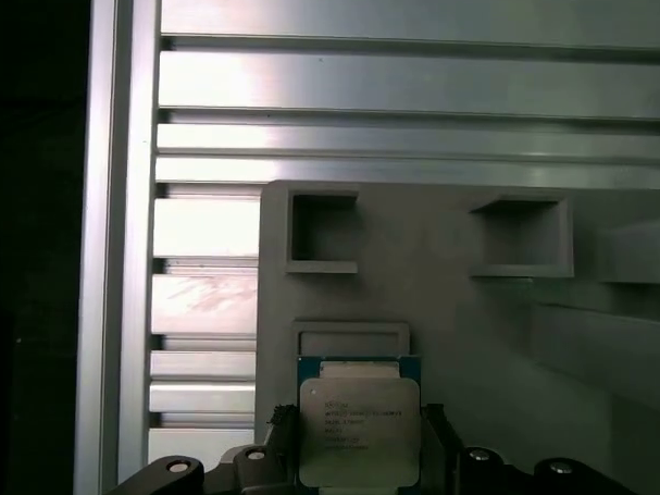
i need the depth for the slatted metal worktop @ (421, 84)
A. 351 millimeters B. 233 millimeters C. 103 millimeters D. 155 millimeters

B. 233 millimeters

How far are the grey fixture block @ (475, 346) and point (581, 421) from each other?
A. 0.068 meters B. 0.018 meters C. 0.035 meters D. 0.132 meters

A. 0.068 meters

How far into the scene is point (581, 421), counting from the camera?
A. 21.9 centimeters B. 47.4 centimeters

A. 21.9 centimeters

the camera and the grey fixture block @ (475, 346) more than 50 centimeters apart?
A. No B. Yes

A. No

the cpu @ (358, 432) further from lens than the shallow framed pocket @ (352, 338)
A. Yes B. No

B. No

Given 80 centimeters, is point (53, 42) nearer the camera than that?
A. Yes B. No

B. No

